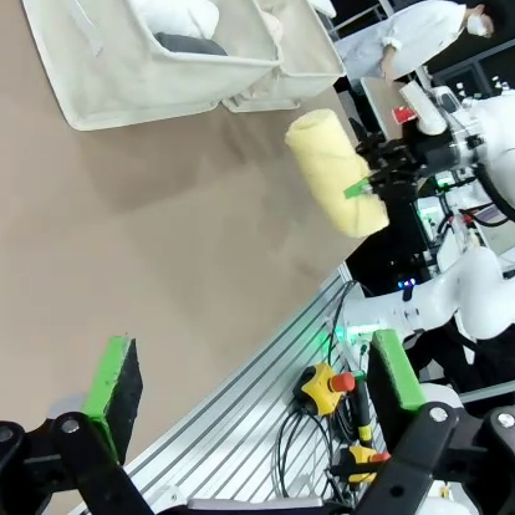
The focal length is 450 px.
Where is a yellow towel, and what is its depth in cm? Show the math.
Location: (330, 166)
Edges: (309, 189), (365, 160)
Size in pixels = √((365 - 309)² + (189 - 160)²) = 63 px
True size ≈ 9.0 cm
Depth = focal length · true size / size in pixels = 450 · 9.0 / 63 = 64.3 cm
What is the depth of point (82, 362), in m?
0.36
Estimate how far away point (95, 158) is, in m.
0.45
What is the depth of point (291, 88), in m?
0.72
